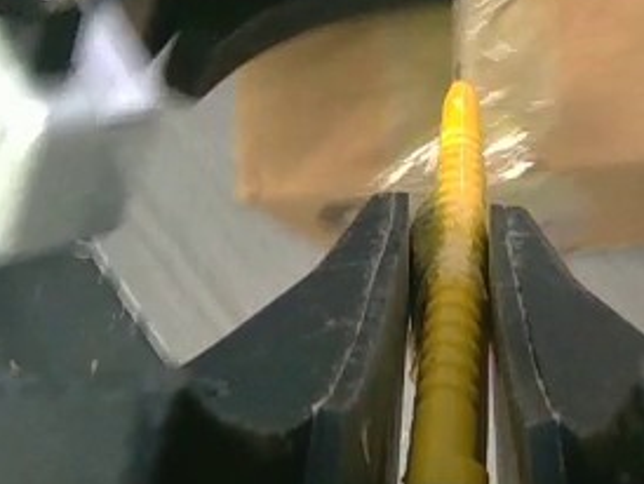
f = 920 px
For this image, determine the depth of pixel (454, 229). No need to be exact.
Pixel (454, 229) sits 0.14 meters from the camera.
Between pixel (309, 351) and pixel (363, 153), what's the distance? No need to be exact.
The Euclidean distance from pixel (309, 351) to pixel (363, 153) measures 0.19 meters.
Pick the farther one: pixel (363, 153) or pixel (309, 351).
Measured from the camera, the farther of pixel (363, 153) and pixel (309, 351) is pixel (363, 153).
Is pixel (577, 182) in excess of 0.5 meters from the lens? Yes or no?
No
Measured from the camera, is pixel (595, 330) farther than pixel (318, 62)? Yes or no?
No
